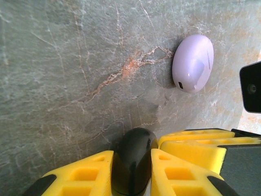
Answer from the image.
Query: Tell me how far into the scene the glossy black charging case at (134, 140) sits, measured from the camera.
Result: That's 8.9 centimeters.
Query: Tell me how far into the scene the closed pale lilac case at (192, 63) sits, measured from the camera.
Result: That's 12.1 centimeters.
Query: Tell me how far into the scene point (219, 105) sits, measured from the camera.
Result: That's 28.5 centimeters.
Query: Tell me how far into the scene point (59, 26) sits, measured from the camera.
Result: That's 6.5 centimeters.
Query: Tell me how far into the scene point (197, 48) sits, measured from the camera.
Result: That's 12.2 centimeters.
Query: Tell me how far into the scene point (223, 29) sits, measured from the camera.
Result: That's 20.7 centimeters.
